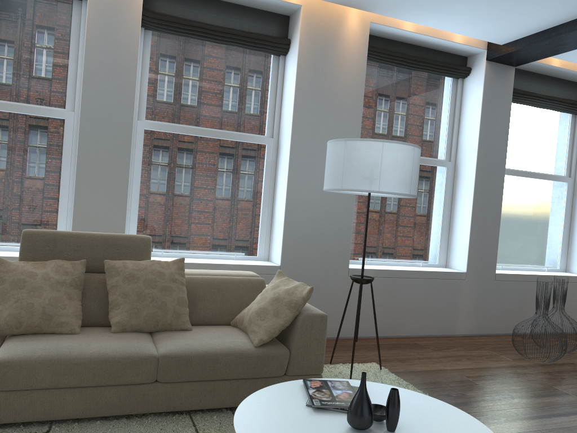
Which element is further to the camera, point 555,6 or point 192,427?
point 555,6

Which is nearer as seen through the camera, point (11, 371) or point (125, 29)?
point (11, 371)

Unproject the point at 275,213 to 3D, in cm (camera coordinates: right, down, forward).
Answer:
(-13, -3, 472)

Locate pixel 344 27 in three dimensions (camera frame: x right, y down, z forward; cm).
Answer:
(52, -174, 460)

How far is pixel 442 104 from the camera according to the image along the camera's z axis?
5.48m

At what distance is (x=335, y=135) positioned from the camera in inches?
182

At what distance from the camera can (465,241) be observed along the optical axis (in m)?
5.30

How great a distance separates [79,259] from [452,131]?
4.11 m

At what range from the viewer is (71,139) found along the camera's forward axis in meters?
4.12

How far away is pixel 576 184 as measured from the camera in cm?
617

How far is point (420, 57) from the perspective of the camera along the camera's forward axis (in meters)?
5.21

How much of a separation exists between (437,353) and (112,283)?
2943 millimetres

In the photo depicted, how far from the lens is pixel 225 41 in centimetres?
447

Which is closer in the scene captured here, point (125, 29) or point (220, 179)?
point (125, 29)

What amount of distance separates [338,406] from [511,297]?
4.11 metres

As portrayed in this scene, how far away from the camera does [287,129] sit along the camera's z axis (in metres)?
4.56

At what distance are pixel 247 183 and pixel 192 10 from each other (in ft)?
5.23

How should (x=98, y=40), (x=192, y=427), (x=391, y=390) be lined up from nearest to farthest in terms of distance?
(x=391, y=390)
(x=192, y=427)
(x=98, y=40)

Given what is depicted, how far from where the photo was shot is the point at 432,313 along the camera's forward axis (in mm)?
5125

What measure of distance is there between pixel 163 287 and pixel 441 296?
3.14m

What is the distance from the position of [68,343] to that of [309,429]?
151cm

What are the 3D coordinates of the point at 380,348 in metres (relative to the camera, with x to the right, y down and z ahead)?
(0.83, 1.20, 4.52)

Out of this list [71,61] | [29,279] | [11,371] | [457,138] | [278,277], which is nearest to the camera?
[11,371]
